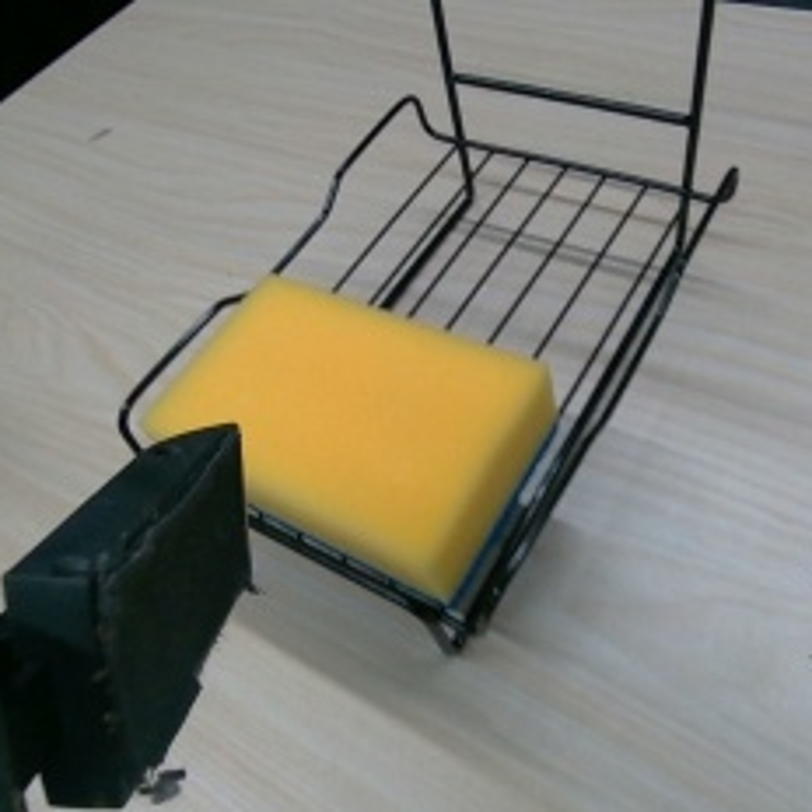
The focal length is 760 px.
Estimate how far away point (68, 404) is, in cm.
33.9
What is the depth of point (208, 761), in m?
0.238
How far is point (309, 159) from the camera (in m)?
0.410
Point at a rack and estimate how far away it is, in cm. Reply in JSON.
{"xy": [530, 253], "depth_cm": 34.1}
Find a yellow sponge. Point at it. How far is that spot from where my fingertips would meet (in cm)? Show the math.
Where the fingertips would meet: pixel (524, 463), depth ≈ 11.2 cm
Yellow sponge: pixel (390, 414), depth ≈ 21.3 cm
Ahead = object depth - fingertip depth = 21.3 - 11.2 = 10.1 cm
Right of the fingertips ≈ -2.9 cm
Down from the fingertips ≈ -0.8 cm
Distance = sqrt(ahead^2 + right^2 + down^2) = sqrt(10.1^2 + (-2.9)^2 + (-0.8)^2) = 10.5 cm
